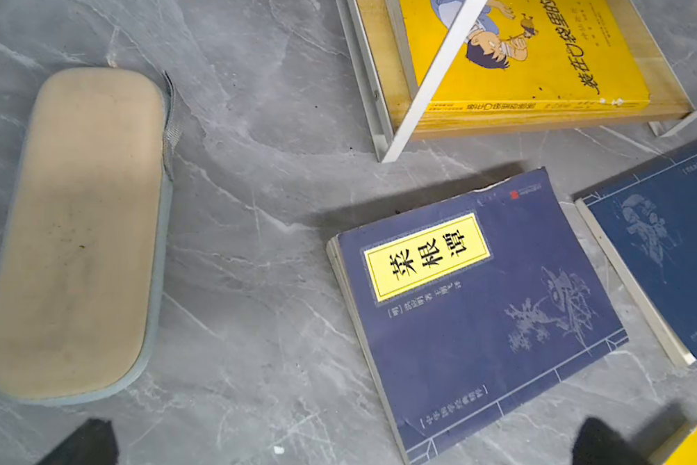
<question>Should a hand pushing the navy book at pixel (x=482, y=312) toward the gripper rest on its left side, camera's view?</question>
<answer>no</answer>
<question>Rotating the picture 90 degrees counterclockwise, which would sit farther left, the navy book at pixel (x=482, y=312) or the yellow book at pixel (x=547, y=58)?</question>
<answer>the yellow book</answer>
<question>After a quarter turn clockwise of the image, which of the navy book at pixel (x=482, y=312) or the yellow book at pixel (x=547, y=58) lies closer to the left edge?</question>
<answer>the navy book</answer>
